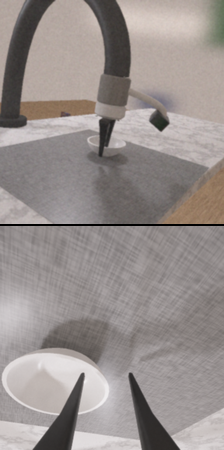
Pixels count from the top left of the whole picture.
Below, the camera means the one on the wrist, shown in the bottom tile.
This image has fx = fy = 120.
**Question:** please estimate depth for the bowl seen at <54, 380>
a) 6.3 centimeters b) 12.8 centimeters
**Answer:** b)

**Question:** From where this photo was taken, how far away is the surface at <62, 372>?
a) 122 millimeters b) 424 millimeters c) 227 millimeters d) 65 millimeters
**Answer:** a)

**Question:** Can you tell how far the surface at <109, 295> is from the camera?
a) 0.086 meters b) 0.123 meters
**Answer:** a)

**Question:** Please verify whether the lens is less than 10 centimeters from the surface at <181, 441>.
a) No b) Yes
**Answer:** a)

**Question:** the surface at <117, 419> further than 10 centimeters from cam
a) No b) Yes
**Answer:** b)

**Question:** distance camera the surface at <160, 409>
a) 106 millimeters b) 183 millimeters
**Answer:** b)

